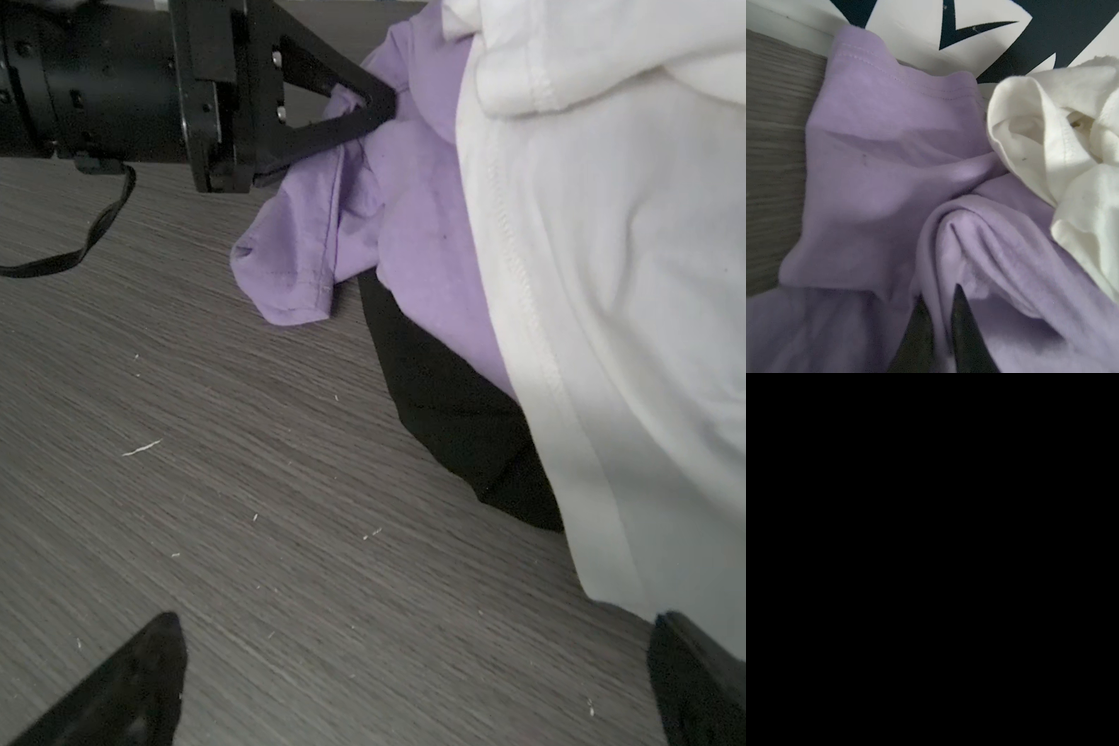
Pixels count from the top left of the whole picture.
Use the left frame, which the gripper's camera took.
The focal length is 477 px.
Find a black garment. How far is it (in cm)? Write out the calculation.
Position in the image: (448, 406)
Endpoints: (424, 445), (485, 379)
Size in the image = √((485 - 424)² + (445 - 379)²) = 90 px
Real size ≈ 3.6 cm
Depth = focal length · real size / size in the image = 477 · 3.6 / 90 = 19.1 cm
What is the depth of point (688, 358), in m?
0.127
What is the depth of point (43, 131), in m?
0.173
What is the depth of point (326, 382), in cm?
23.7
